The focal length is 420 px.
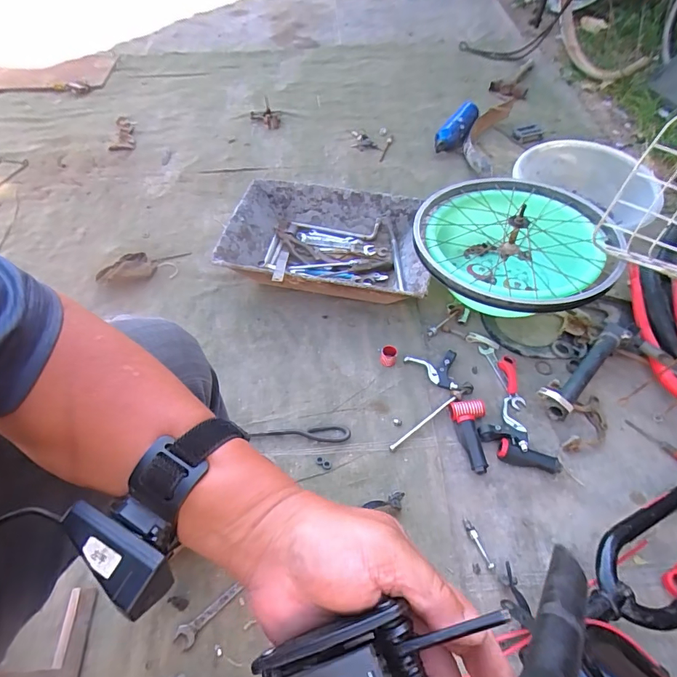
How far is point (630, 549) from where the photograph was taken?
66.6 centimetres

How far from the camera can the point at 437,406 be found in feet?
2.66

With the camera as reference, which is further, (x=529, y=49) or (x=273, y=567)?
(x=529, y=49)

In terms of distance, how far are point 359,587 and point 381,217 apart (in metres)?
0.92

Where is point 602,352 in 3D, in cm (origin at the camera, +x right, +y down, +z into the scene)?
(50.6, 2.7, 80.8)

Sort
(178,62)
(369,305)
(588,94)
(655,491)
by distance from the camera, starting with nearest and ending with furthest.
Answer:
(655,491) < (369,305) < (588,94) < (178,62)

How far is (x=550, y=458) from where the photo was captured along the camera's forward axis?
0.73m

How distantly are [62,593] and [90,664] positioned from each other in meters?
0.12

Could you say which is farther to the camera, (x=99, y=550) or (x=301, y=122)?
(x=301, y=122)

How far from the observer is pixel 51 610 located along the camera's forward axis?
2.081 ft

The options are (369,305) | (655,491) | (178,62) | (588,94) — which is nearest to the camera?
(655,491)

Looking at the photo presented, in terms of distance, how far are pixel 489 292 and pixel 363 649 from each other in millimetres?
660

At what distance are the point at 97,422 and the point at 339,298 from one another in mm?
751

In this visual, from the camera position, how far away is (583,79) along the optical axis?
4.191 ft

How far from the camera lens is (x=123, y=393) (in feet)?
0.84

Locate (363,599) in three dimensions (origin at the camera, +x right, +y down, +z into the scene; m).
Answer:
(0.012, 0.131, 0.208)

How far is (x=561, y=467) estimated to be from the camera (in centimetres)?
72.5

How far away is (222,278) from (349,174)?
49.9cm

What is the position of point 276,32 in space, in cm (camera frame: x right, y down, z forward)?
(-24.0, -118.6, 160.7)

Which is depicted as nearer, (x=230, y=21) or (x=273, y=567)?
(x=273, y=567)

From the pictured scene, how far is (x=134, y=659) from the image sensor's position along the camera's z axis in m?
0.59

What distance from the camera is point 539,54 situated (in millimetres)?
1391

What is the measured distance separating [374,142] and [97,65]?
4.388ft
